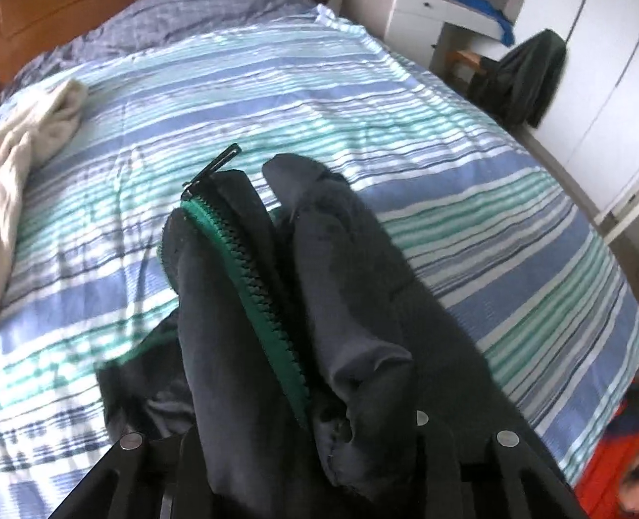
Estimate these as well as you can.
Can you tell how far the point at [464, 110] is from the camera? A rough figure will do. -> 26 inches.
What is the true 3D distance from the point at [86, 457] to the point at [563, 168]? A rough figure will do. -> 102 inches.
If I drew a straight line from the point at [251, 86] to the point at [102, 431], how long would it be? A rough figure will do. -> 26 inches.
